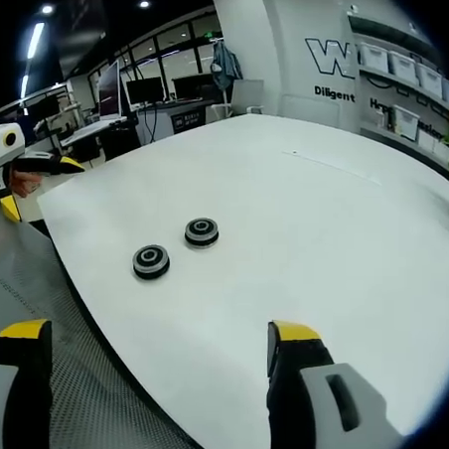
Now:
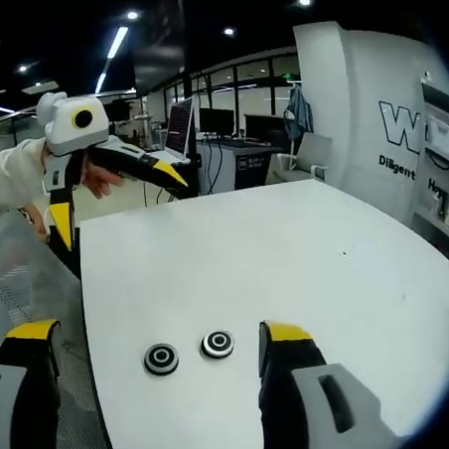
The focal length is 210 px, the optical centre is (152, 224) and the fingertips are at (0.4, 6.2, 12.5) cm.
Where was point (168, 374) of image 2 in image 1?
[160, 275]
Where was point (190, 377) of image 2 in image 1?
[182, 272]
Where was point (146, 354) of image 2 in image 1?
[133, 259]
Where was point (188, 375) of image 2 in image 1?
[180, 270]
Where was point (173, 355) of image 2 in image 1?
[160, 251]
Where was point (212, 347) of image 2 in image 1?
[195, 232]
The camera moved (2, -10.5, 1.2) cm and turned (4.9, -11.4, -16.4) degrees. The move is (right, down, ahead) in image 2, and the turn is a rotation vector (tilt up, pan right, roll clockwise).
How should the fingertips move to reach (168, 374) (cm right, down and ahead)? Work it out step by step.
Match in image 1: (160, 275)
Lens distortion: too large to triangulate
Depth by eye ≈ 21.7 cm
Right of the camera ≈ 2.0 cm
Down from the camera ≈ 19.0 cm
Offset = (right, down, depth) - fingertips = (2.0, 19.0, 21.7) - (0.4, 6.2, 12.5) = (1.6, 12.8, 9.2) cm
Would closing now pinch that exact spot? no
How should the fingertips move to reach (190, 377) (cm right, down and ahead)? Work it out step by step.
Match in image 1: (182, 272)
Lens distortion: too large to triangulate
Depth by eye ≈ 21.0 cm
Right of the camera ≈ 4.7 cm
Down from the camera ≈ 19.2 cm
Offset = (right, down, depth) - fingertips = (4.7, 19.2, 21.0) - (0.4, 6.2, 12.5) = (4.3, 13.0, 8.5) cm
Would closing now pinch that exact spot? no
